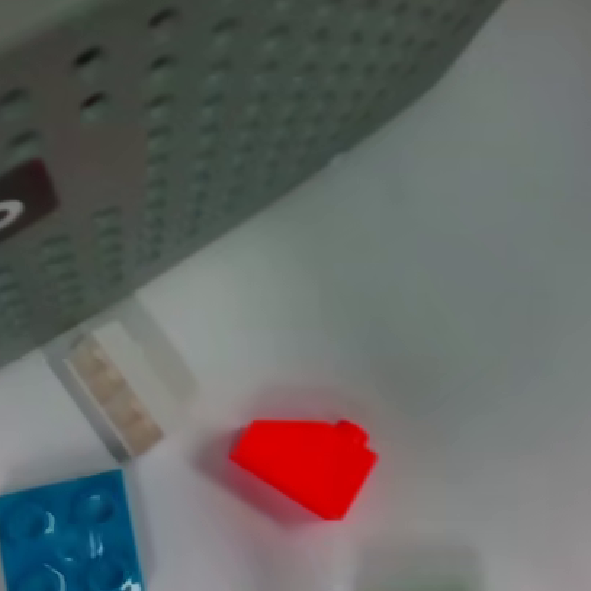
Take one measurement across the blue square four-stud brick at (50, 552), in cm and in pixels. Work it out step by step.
True span ≈ 3.0 cm
Edge pixels: (4, 563), (133, 534)
Span in the image = √((133 − 4)² + (563 − 534)²) = 132 px
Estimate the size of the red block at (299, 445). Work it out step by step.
True span ≈ 2.9 cm
Edge pixels: (258, 420), (361, 485)
Span in the image = √((361 − 258)² + (485 − 420)²) = 122 px
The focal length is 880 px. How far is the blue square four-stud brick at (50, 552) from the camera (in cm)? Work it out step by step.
Distance = focal length × true span ÷ span in the image = 880 × 3.0 ÷ 132 = 20.0 cm
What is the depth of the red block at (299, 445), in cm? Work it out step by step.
Distance = focal length × true span ÷ span in the image = 880 × 2.9 ÷ 122 = 20.9 cm
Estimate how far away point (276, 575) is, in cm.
22.1
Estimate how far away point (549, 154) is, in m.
0.250
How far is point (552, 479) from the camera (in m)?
0.232
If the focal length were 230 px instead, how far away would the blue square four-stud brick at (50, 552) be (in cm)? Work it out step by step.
Distance = focal length × true span ÷ span in the image = 230 × 3.0 ÷ 132 = 5.2 cm
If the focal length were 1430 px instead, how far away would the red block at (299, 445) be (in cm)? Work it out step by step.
Distance = focal length × true span ÷ span in the image = 1430 × 2.9 ÷ 122 = 34.0 cm
